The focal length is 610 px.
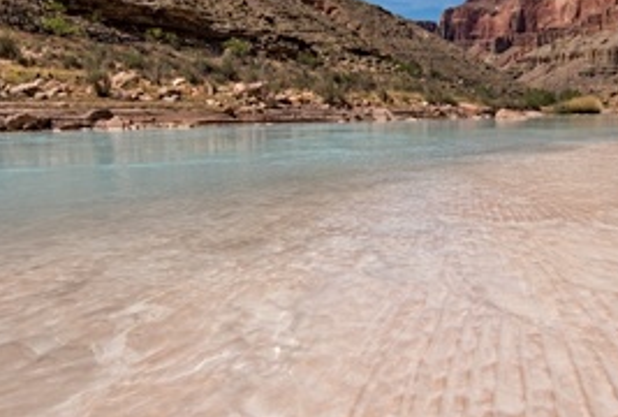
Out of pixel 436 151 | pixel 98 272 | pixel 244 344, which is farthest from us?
pixel 436 151

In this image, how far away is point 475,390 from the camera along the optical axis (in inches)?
71.8

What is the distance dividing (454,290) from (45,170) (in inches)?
282

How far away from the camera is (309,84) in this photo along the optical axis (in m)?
33.2

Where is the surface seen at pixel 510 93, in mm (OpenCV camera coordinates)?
(19590, -11217, 57136)

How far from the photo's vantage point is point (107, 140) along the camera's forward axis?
1442cm

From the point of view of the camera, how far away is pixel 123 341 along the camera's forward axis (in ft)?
7.61

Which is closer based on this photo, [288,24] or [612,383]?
[612,383]

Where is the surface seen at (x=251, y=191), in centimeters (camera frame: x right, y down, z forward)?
(-58, -20, 636)

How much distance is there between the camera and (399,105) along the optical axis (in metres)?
34.7

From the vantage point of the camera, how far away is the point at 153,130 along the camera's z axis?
18661 mm

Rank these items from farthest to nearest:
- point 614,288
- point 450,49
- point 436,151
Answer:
1. point 450,49
2. point 436,151
3. point 614,288

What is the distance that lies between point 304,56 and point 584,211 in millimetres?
38002

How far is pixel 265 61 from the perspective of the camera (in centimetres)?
3624

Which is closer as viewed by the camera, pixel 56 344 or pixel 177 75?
pixel 56 344

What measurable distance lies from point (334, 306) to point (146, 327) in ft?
2.49

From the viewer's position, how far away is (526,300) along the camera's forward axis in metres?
2.59

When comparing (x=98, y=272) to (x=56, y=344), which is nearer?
(x=56, y=344)

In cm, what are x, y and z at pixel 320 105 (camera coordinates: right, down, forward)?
(61, -491, 2821)

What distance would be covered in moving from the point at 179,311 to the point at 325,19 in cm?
5236

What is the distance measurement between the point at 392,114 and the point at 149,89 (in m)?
11.9

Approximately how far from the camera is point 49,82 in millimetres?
21576

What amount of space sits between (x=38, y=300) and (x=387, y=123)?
24.6 meters
